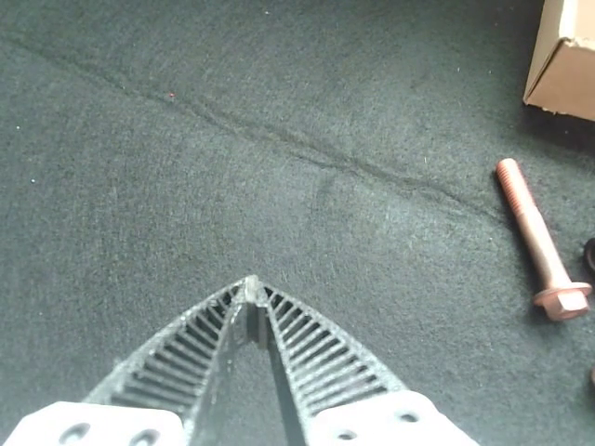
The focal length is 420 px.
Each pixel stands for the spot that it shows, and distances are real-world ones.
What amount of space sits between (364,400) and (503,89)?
188 millimetres

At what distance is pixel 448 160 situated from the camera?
7.62 inches

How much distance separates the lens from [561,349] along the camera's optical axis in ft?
0.512

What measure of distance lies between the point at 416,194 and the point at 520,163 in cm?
5.1

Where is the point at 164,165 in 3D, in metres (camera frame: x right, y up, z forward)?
(-0.062, 0.026, 0.196)

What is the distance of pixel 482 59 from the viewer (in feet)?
0.722

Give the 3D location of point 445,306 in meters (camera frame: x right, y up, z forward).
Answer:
(0.058, -0.033, 0.164)

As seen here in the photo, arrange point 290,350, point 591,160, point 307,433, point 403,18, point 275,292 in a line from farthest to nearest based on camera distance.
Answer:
point 403,18 → point 591,160 → point 275,292 → point 290,350 → point 307,433

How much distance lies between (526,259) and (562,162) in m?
0.055

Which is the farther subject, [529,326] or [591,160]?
[591,160]

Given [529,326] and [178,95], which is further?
[178,95]

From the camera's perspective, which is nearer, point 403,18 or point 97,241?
point 97,241

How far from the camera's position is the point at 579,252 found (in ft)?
0.568

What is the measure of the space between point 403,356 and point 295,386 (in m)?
0.082

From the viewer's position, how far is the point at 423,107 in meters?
0.207

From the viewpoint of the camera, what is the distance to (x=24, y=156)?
0.656 ft

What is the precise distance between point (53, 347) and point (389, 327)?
0.422 ft

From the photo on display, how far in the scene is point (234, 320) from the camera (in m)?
0.111

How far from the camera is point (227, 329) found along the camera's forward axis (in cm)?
10.5

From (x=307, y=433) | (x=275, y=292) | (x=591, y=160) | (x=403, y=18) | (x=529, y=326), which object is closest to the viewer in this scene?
(x=307, y=433)

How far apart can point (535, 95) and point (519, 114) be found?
11 millimetres

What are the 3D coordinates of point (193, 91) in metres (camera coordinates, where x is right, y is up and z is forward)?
(-0.053, 0.067, 0.215)

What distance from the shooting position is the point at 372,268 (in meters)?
0.171
